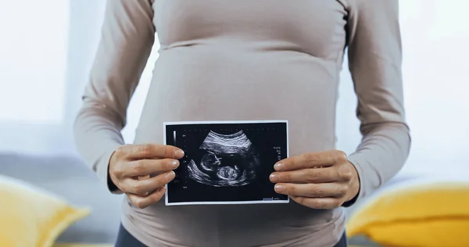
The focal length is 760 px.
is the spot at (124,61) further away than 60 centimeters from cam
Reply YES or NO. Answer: YES
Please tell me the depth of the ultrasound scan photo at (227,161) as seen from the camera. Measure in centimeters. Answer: 92.1
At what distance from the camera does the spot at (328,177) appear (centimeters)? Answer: 90.1
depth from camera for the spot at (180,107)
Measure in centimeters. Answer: 97.2
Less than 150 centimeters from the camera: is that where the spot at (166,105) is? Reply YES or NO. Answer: YES
